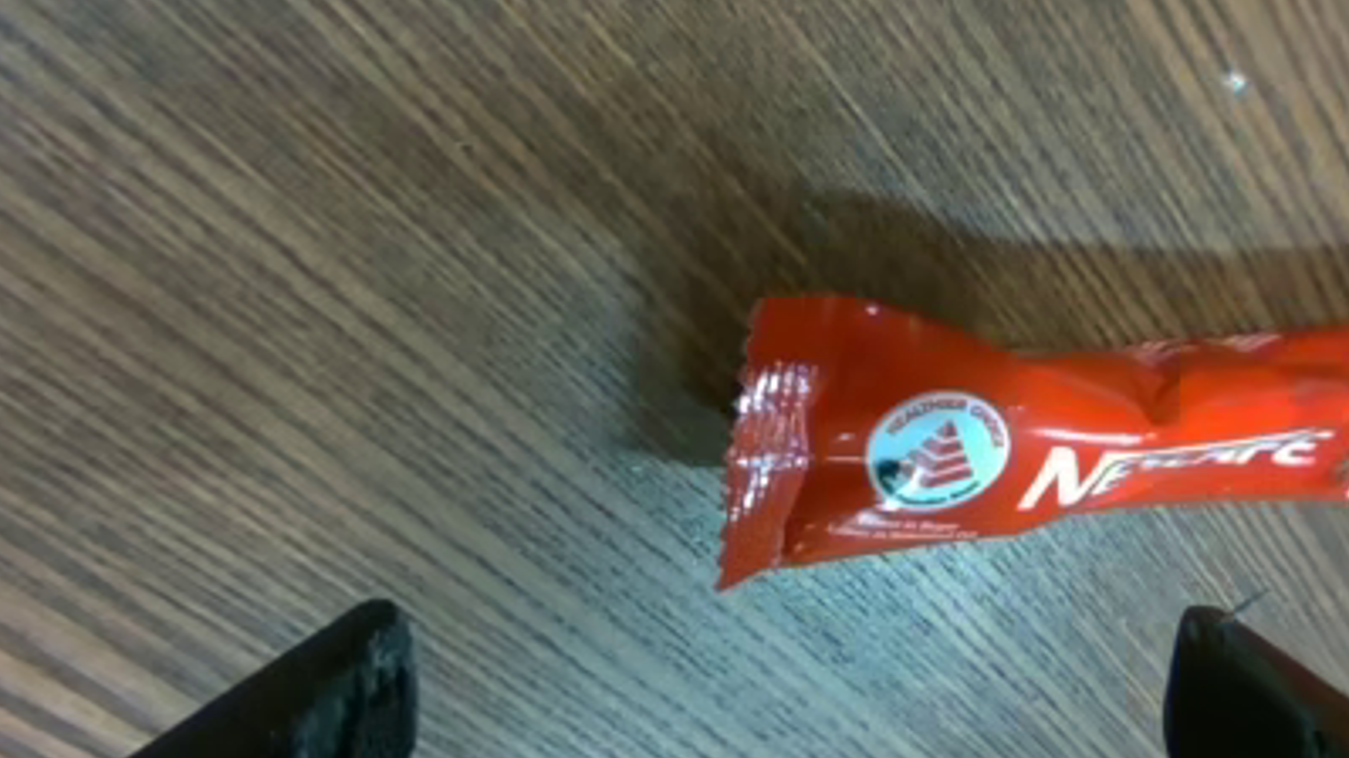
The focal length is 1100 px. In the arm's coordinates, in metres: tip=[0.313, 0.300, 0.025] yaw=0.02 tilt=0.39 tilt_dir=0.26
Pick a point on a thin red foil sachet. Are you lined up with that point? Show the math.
Thin red foil sachet: at (924, 438)
Spot straight below the gripper: (717, 533)
Gap right in the image: about 0.021 m
Gap up in the image: about 0.009 m
Image right, in the arm's axes = (cos(yaw), sin(yaw)) = (cos(0.02), sin(0.02)) = (1.000, 0.020)
Image up, in the arm's axes = (-sin(yaw), cos(yaw)) = (-0.020, 1.000)
Move = gap right * image right + gap up * image up = 0.021 * (1.000, 0.020) + 0.009 * (-0.020, 1.000) = (0.021, 0.009) m
Target = tip + move = (0.313, 0.300) + (0.021, 0.009) = (0.334, 0.309) m
Distance to move = sqrt(0.021^2 + 0.009^2) = 0.023 m
Lined up (within 0.02 m)? 0.023 >= 0.02, so no
